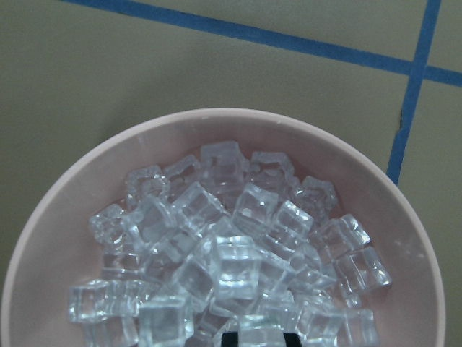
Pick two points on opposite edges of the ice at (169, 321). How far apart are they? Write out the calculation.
True span ≈ 2.5 cm
Endpoints: (139, 321), (191, 321)
Span in the image = 191 − 139 = 52 px
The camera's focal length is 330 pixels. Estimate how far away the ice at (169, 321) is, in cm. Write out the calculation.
Distance from the camera = focal length × true span / span in the image = 330 × 2.5 / 52 = 15.9 cm
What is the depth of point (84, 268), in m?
0.193
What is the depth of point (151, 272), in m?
0.194
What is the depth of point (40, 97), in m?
0.236
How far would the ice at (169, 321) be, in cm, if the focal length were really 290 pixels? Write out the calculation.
Distance from the camera = focal length × true span / span in the image = 290 × 2.5 / 52 = 13.9 cm
